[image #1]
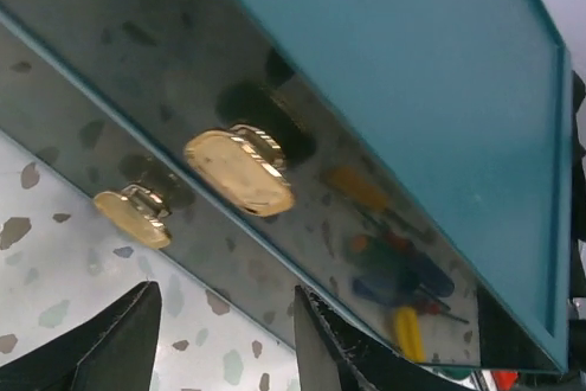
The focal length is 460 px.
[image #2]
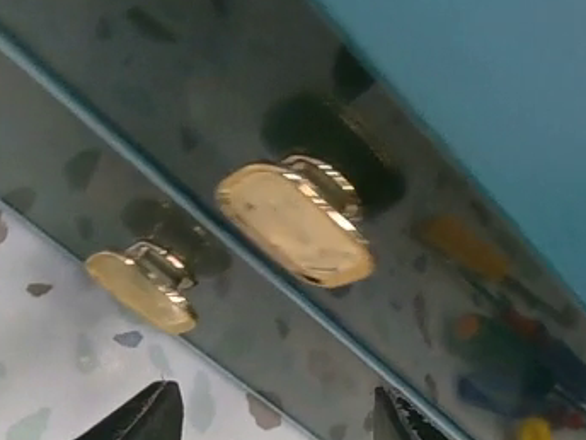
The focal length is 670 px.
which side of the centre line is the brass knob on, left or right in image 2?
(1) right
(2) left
(2)
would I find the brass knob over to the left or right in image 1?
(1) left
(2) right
(1)
